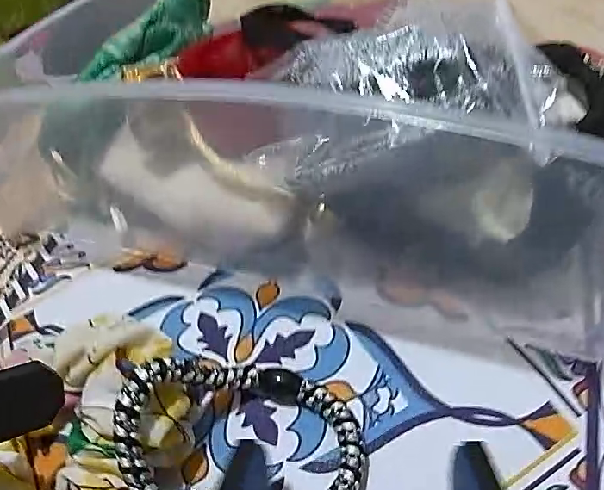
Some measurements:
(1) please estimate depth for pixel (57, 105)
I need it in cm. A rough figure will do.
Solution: 15 cm.
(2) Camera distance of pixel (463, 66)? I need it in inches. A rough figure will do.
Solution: 5 in.
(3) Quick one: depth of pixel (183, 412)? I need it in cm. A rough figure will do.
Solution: 13 cm.
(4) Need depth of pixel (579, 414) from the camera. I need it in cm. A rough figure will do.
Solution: 13 cm.
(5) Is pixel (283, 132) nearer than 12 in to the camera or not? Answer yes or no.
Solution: Yes.
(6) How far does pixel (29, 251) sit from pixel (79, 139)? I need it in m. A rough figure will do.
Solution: 0.08 m.
